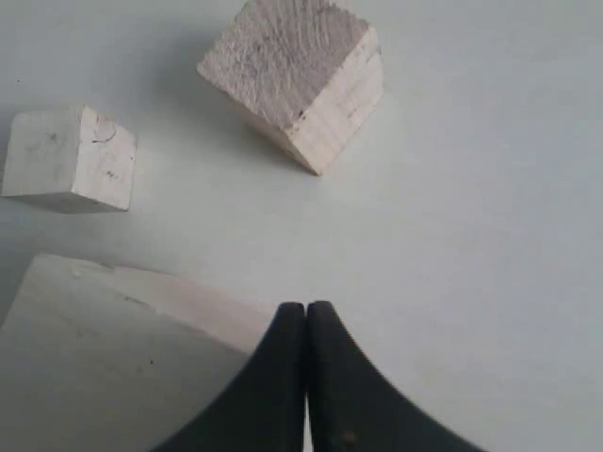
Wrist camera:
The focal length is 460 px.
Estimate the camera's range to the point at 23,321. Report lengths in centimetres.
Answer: I'd say 14.2 cm.
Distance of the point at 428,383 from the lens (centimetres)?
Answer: Somewhere near 17.9 cm.
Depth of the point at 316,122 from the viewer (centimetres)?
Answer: The depth is 17.6 cm.
